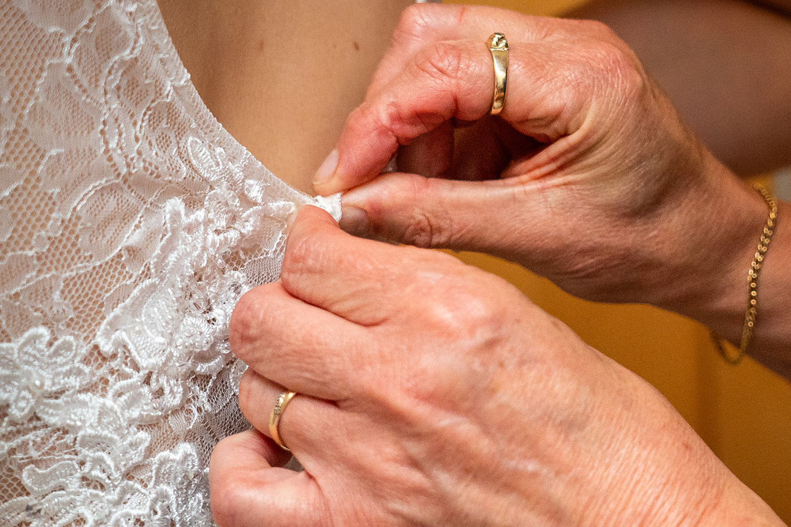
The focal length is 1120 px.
Q: How far is it from the gold chain bracelet at pixel (752, 285) over to the gold signet ring at pixel (500, 69) in meters?
A: 0.120
Q: How far from the camera would you say the gold chain bracelet is in meters?
A: 0.348
Q: camera to the gold signet ring at pixel (500, 69) distance pls
Report lengths in meters.
A: 0.273
Q: I'd like the distance from the camera to the spot at pixel (765, 218). Report lengths in meters.
A: 0.346
Q: In three-dimensional space, how far apart are the spot at pixel (765, 218) and the spot at pixel (346, 331) in meters?
A: 0.159
Q: I'd like the distance from the camera to the spot at pixel (346, 331). Report lengths in meters.
A: 0.241
Q: What's the range from the camera to the spot at pixel (155, 334) in meters?
A: 0.256
Q: Kindly provide the distance between the spot at pixel (155, 334) and the spot at pixel (458, 340). Report lengths in meters.
A: 0.072
